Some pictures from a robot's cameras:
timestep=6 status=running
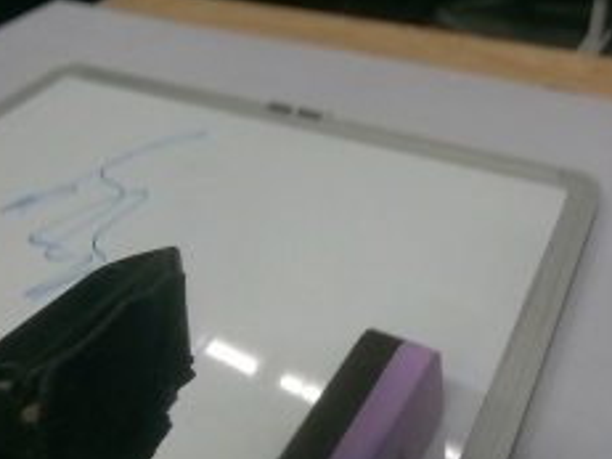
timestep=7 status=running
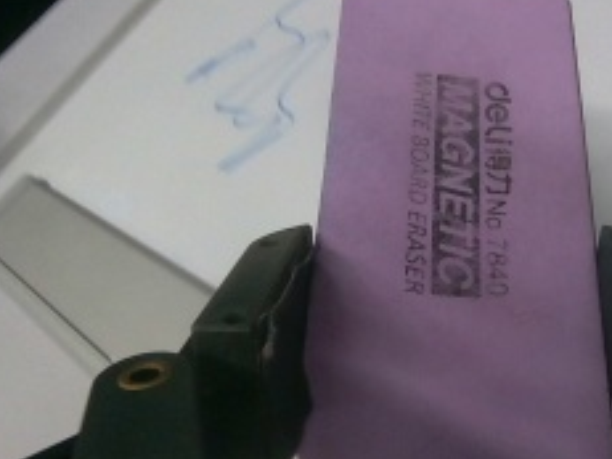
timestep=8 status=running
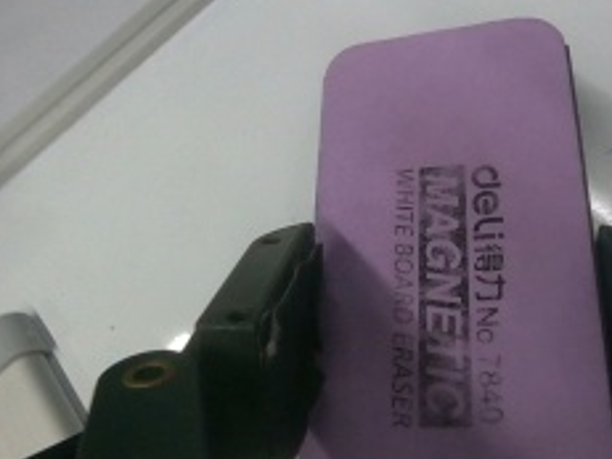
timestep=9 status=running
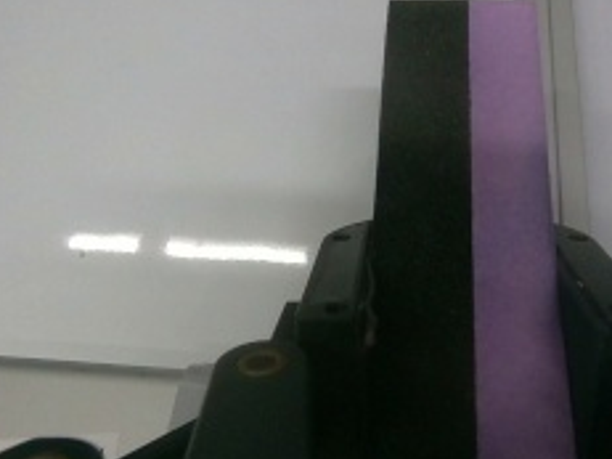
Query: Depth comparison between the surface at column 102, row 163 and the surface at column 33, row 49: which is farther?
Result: The surface at column 33, row 49
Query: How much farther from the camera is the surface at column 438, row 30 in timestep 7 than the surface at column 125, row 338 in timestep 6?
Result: 4.2 cm
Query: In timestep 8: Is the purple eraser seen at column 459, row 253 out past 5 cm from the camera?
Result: Yes
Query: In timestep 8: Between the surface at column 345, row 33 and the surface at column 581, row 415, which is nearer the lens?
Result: The surface at column 581, row 415
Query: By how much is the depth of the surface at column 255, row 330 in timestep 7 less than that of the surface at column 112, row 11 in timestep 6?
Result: 57.1 cm
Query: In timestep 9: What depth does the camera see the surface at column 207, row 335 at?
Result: 14.5 cm
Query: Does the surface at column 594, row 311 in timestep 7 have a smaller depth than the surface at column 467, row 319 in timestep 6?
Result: Yes
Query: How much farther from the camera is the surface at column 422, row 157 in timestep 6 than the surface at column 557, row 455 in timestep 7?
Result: 27.6 cm
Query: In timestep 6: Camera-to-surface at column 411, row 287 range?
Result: 28.3 cm
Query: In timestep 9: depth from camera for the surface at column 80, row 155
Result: 17.8 cm
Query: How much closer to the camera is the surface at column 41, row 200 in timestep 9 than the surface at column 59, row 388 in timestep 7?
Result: 8.9 cm
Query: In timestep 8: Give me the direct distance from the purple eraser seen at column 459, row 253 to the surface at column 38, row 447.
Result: 11.2 cm
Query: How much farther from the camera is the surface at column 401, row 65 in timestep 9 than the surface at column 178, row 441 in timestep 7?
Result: 6.1 cm
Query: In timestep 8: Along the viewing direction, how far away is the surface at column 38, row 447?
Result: 14.2 cm
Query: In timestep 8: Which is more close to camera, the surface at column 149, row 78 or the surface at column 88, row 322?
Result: The surface at column 88, row 322
